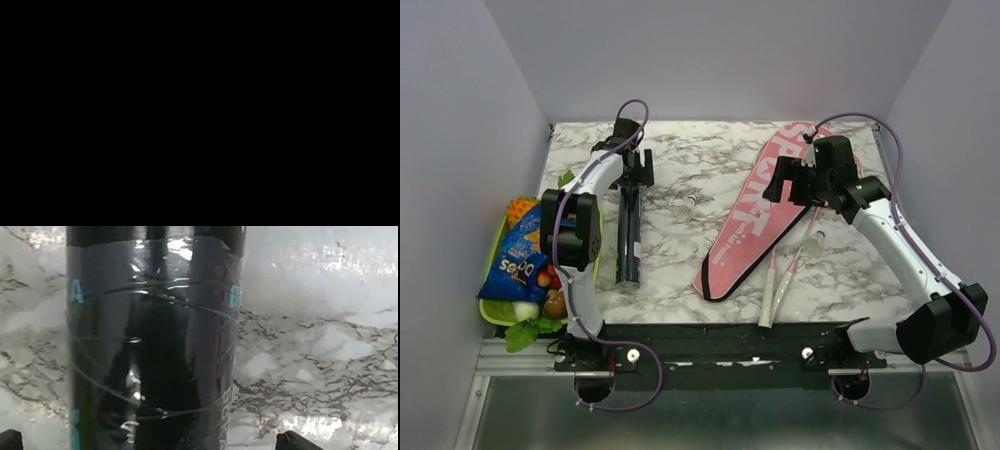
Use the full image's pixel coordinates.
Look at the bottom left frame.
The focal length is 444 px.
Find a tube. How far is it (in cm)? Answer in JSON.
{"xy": [155, 390], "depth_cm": 15.4}
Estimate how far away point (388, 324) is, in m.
0.211
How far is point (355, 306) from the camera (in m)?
0.209
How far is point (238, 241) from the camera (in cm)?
15.2
